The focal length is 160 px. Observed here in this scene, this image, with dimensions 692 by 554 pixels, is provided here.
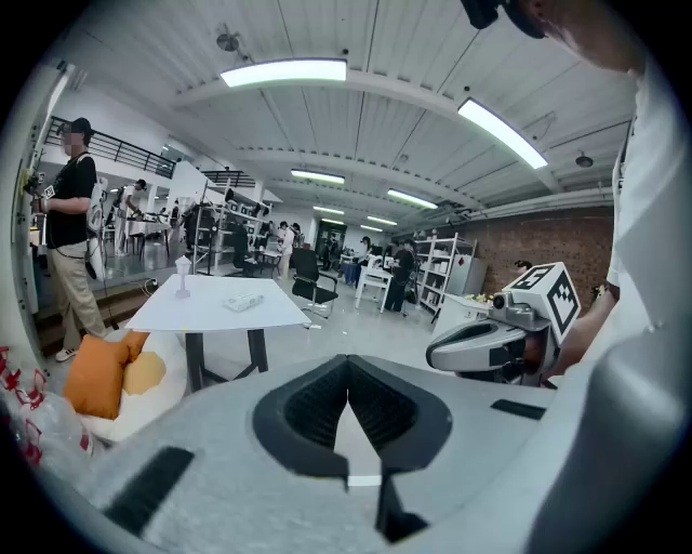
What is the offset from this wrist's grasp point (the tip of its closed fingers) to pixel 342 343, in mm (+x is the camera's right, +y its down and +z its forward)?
(-57, 790, 1843)

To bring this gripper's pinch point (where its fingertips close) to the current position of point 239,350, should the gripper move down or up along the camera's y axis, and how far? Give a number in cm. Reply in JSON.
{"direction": "down", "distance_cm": 67.7}

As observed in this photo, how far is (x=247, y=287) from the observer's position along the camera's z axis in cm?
96.0

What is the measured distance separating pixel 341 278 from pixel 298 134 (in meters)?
4.168

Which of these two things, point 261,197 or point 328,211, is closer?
point 261,197

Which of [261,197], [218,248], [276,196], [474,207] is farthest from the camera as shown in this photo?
[276,196]

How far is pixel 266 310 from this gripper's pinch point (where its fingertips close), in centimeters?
73.2

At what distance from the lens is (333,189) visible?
4952 mm

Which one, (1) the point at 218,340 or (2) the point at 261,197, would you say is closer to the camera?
(1) the point at 218,340

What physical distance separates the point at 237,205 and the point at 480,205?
225.57 inches

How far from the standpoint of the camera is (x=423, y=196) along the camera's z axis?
384.6 cm

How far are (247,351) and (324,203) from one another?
16.861 feet

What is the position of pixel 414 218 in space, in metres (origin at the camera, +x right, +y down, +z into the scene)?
(2.330, -1.981, 5.147)

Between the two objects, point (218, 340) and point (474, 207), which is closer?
point (218, 340)

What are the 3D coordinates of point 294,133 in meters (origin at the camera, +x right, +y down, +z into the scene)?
(-0.892, -2.477, 2.232)

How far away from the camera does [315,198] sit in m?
5.295

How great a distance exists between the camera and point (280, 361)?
1.396 meters

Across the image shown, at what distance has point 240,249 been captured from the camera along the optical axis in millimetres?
3051

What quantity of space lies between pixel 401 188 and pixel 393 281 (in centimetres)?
249.4

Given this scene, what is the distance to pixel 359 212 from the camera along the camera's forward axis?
5.397 meters

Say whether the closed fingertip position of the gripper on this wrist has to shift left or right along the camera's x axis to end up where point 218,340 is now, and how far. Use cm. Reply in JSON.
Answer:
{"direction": "left", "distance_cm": 132.3}

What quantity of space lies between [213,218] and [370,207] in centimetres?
453.1

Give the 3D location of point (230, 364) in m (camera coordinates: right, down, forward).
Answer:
(-1.010, 0.772, 1.156)

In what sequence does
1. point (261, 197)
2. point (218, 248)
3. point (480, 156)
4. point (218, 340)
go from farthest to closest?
point (261, 197) → point (218, 248) → point (480, 156) → point (218, 340)

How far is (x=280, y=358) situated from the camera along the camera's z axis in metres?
1.440

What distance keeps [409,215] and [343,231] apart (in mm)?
2346

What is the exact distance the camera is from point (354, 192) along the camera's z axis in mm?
4940
